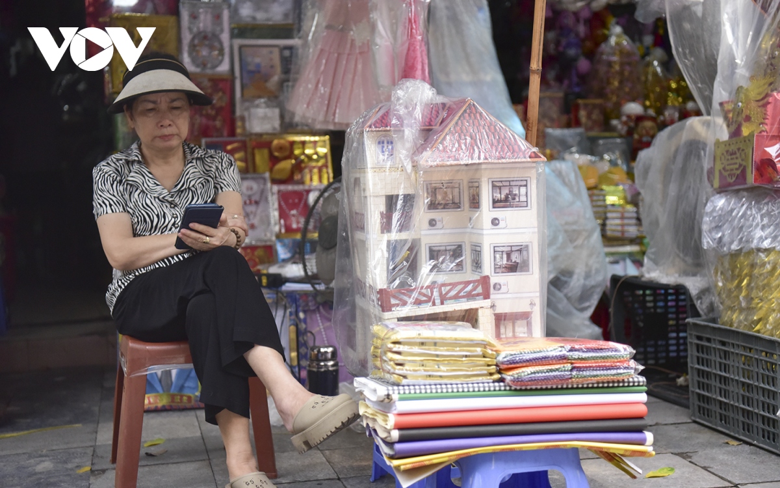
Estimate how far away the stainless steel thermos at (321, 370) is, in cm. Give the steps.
Edge pixels: (323, 345), (323, 395)
True size across the line of sight ≈ 19.7 cm
Size in the image = 395 − 345 = 50 px
Focal length ≈ 770 px
Distance = focal length × true size / size in the image = 770 × 19.7 / 50 = 303.4 cm
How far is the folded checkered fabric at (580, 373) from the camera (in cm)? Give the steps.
Edge pixels: (503, 379), (642, 368)
True size across the line of sight ≈ 32.0 cm
Size in the image = √((642 − 503)² + (379 − 368)²) = 139 px
Distance = focal length × true size / size in the image = 770 × 32.0 / 139 = 177.3 cm
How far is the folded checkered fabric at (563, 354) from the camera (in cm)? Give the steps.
Edge pixels: (495, 352), (635, 352)
True size across the line of sight ≈ 32.5 cm
Size in the image = 635 − 495 = 140 px
Distance = focal length × true size / size in the image = 770 × 32.5 / 140 = 178.8 cm
